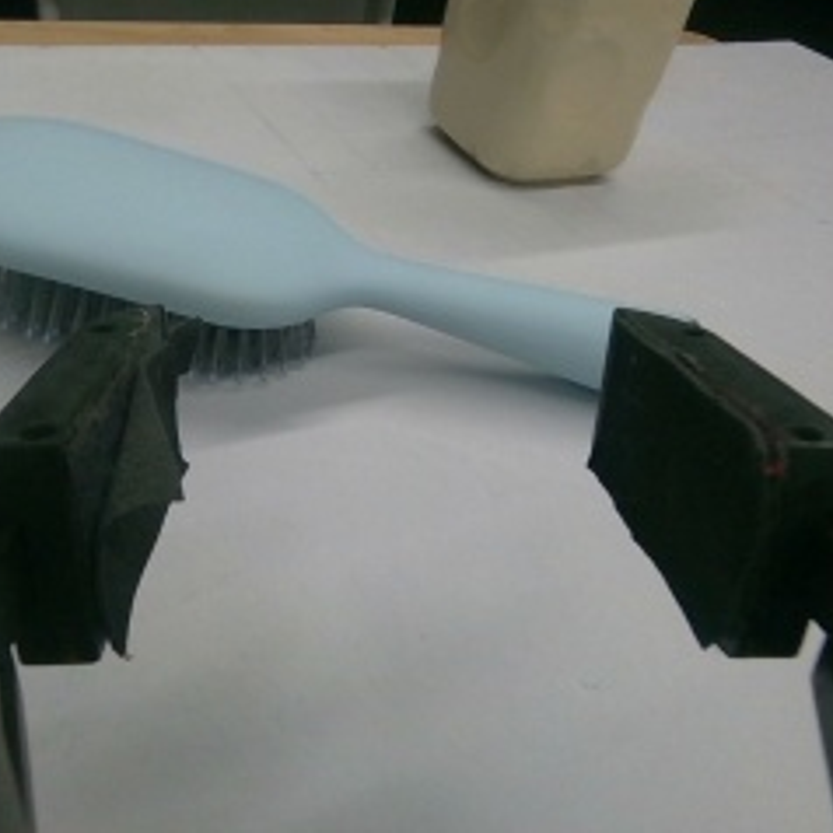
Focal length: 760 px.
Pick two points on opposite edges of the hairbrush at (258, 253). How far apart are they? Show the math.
True span ≈ 5.9 cm
Opposite edges: (230, 373), (275, 182)
Span in pixels = √((275 − 230)² + (373 − 182)²) = 196 px
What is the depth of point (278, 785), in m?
0.139
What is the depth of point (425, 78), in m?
0.435
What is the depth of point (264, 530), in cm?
18.2
